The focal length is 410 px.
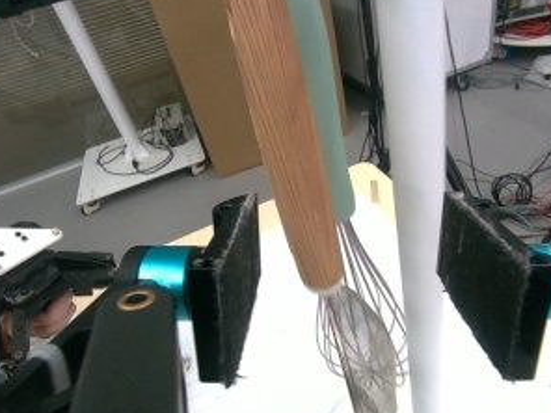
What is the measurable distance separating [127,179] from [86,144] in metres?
0.64

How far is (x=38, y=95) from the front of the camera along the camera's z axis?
237.8 centimetres

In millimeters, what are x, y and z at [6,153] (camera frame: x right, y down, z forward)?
(-1555, -308, 2476)

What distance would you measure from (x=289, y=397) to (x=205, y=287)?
40.7 centimetres

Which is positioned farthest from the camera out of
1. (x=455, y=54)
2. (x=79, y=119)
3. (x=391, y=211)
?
(x=79, y=119)

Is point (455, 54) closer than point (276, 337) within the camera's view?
No

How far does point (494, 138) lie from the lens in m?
1.79

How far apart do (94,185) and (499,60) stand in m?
2.48

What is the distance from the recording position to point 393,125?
128 mm

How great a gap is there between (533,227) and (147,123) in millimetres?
2141

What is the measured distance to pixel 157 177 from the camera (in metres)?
2.11

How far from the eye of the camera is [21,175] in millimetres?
2565

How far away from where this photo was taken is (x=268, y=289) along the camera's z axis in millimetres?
561

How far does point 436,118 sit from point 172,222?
183.5 centimetres

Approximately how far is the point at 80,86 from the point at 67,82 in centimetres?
6.6

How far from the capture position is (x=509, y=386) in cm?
37.7

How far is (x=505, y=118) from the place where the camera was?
1905mm

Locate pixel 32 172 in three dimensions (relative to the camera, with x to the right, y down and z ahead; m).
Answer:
(-1.466, -0.208, 2.573)

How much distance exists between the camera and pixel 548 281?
6.4 cm

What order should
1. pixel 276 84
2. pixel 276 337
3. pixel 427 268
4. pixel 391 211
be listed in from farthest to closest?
pixel 391 211 > pixel 276 337 > pixel 427 268 > pixel 276 84

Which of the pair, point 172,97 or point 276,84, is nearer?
point 276,84

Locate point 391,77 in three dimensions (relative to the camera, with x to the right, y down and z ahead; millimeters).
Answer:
(34, -38, 117)
